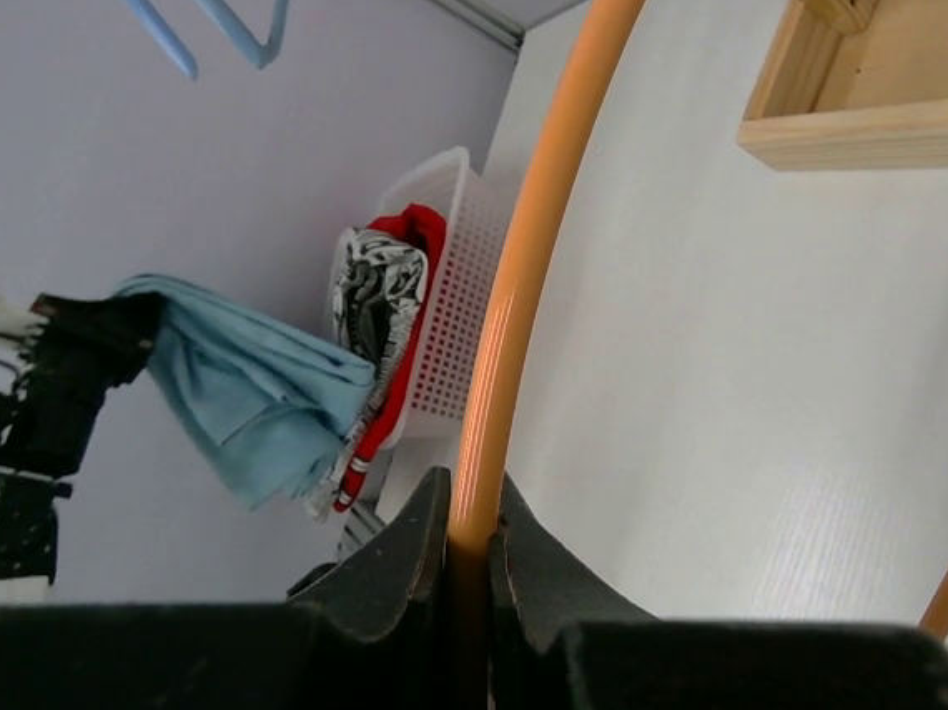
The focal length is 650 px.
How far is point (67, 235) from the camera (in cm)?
74.4
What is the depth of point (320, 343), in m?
0.634
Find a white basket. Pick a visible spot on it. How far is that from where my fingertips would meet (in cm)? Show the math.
Where the fingertips would meet: pixel (469, 476), depth ≈ 14.9 cm
White basket: pixel (443, 183), depth ≈ 75.9 cm
Ahead = object depth − fingertip depth = 75.9 − 14.9 = 61.0 cm
Right of the fingertips ≈ -4.6 cm
Down from the fingertips ≈ -25.8 cm
Straight-line distance = √(ahead² + right² + down²) = √(61.0² + (-4.6)² + (-25.8)²) = 66.4 cm
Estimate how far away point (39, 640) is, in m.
0.034
